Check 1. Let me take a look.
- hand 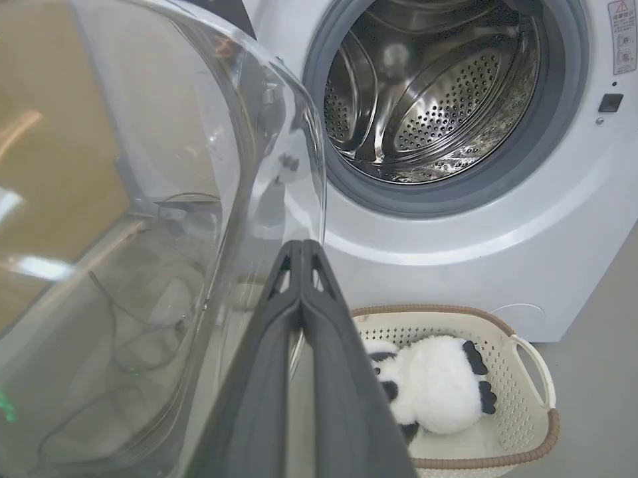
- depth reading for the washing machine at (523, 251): 502 mm
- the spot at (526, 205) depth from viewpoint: 473 mm
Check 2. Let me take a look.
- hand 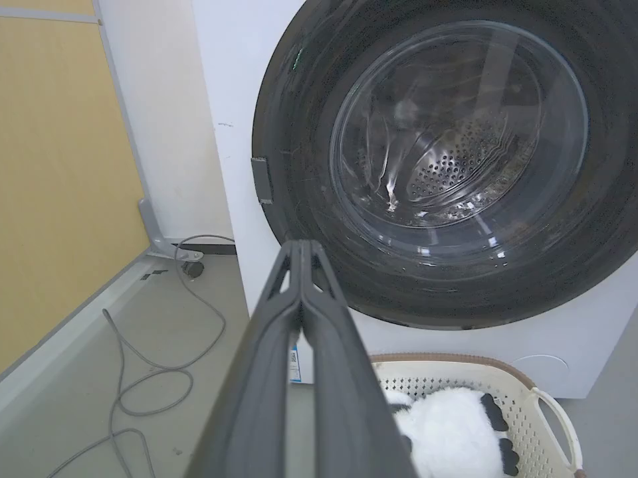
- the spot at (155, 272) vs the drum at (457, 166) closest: the drum at (457, 166)
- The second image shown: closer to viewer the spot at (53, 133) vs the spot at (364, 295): the spot at (364, 295)
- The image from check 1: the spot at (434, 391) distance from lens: 488 mm
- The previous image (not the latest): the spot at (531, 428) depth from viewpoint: 433 mm
